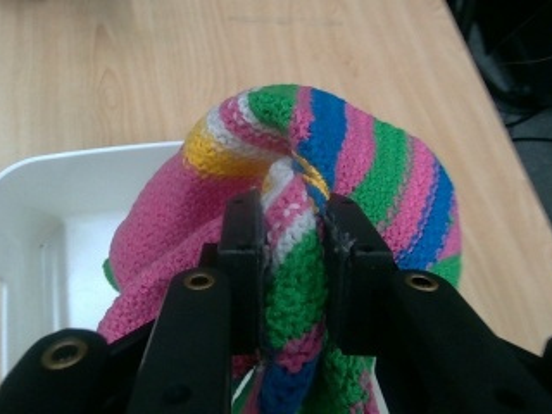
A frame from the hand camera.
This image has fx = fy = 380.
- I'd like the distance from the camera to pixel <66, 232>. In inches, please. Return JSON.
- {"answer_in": 11.4}
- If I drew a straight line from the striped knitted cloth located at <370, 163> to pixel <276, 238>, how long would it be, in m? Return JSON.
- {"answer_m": 0.040}
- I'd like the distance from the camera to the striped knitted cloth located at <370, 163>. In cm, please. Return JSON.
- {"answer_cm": 10.7}
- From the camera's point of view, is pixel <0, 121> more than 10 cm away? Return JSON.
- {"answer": true}
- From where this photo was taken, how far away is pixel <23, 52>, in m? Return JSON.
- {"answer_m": 0.337}
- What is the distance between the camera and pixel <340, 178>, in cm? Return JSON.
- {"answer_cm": 10.1}
